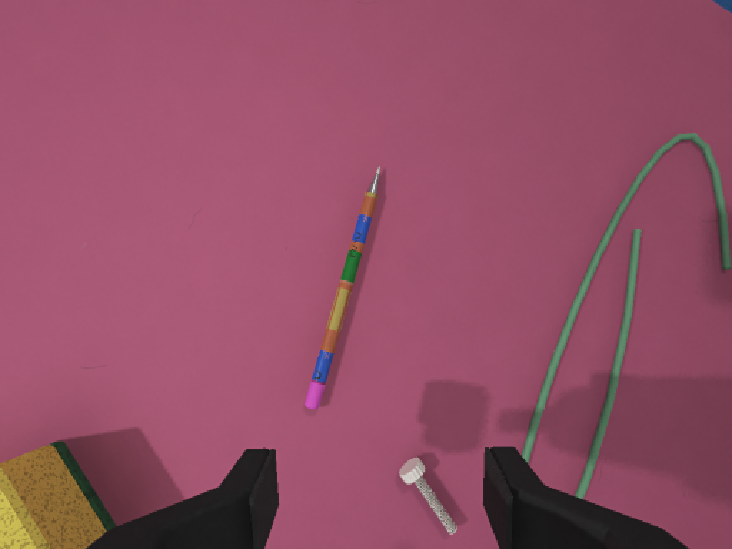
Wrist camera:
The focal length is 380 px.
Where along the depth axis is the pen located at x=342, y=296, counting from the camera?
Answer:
Approx. 0.190 m
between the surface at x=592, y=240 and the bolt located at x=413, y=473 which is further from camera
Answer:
The surface at x=592, y=240
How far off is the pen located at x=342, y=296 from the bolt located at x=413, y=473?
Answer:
Approx. 0.089 m
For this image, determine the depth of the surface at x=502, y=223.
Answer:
Approx. 0.216 m
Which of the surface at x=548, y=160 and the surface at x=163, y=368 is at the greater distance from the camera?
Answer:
The surface at x=548, y=160
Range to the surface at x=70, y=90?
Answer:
Approx. 0.197 m
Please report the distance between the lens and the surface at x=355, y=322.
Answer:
Approx. 0.195 m
